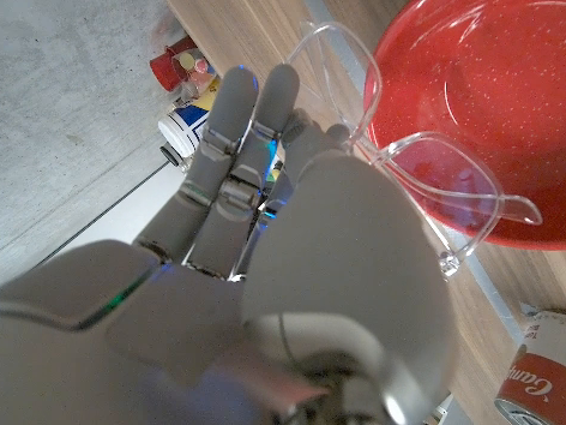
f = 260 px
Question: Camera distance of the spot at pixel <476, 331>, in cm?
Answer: 38.2 centimeters

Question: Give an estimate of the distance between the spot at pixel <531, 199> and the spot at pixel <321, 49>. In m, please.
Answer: 0.214 meters

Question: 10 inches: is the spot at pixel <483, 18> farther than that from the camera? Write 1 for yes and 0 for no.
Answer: 0

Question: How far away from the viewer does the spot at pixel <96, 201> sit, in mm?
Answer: 1579 millimeters

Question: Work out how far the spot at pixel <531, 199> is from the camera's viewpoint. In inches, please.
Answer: 7.3 inches

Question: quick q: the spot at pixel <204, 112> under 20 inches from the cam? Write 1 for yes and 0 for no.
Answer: 0

